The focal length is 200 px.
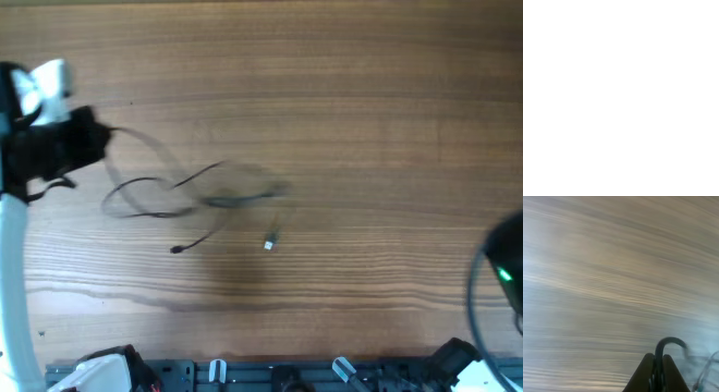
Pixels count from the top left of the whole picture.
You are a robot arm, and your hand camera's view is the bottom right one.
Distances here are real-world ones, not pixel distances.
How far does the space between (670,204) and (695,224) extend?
69 mm

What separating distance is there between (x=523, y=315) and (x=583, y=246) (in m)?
0.140

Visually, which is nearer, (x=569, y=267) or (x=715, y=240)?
(x=569, y=267)

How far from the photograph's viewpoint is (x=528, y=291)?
12.73 inches

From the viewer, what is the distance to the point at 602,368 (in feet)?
1.114

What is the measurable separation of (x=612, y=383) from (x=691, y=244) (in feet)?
1.029

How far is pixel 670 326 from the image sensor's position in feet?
1.232

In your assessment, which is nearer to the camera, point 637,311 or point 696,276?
point 637,311

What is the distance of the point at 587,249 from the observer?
34.9 centimetres

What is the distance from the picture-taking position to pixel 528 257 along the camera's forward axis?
0.327 metres

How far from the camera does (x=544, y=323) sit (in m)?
0.325

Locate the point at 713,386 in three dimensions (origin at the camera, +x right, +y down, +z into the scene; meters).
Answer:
(0.198, 0.199, 0.390)

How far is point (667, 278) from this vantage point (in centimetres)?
38.2

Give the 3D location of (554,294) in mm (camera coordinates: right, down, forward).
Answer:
(-101, 1, 331)

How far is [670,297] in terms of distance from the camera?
380 millimetres

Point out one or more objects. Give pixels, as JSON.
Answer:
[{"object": "cord", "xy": [670, 338]}]

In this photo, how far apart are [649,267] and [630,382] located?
1.058ft
